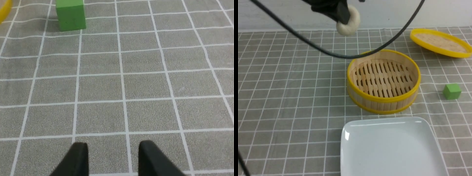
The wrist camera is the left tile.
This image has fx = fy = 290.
Guess how far the spot at pixel x=47, y=159 is from the lens. Roughly is fine. Reply in plain English. -> Looks like 23 cm.
Give me the depth of the spot at pixel x=218, y=23. Roughly is fine. Reply in plain English. -> Depth: 35 cm.
I want to know how far the spot at pixel x=5, y=17 is from the spot at pixel x=47, y=159. Roughly is fine. Reply in plain English. -> Just about 23 cm.
Find which of the spot at pixel x=117, y=43 and the spot at pixel x=125, y=124 lies farther from the camera. Reply in plain English. -> The farther one is the spot at pixel x=117, y=43.
In terms of distance from the camera, does the spot at pixel x=214, y=158 exceed the spot at pixel x=5, y=17? -> no
The spot at pixel x=107, y=163 is how far from the camera? Roughly is fine. Reply in plain English. -> Its depth is about 22 cm.
